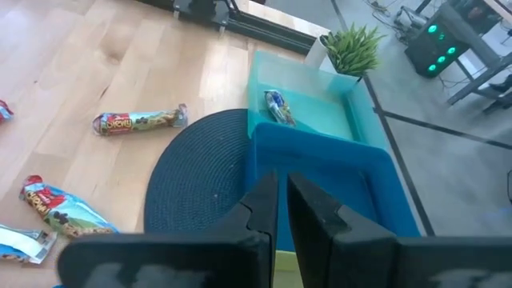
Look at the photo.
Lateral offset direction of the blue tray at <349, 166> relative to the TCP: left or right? Right
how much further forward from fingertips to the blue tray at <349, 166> 355 mm
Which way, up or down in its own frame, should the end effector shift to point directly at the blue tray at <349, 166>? Down
